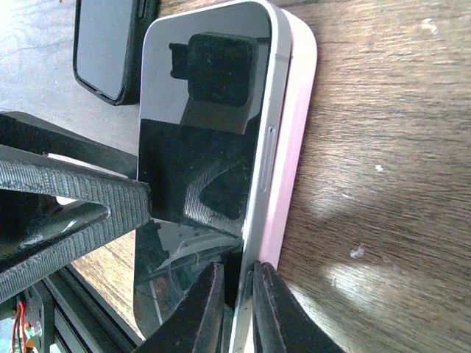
Q: What do the fingertips have to move, sideways, up/down and forward/back, to reach the phone near (112, 27)?
A: About 6.7 centimetres to the left, 7.9 centimetres up and 9.5 centimetres forward.
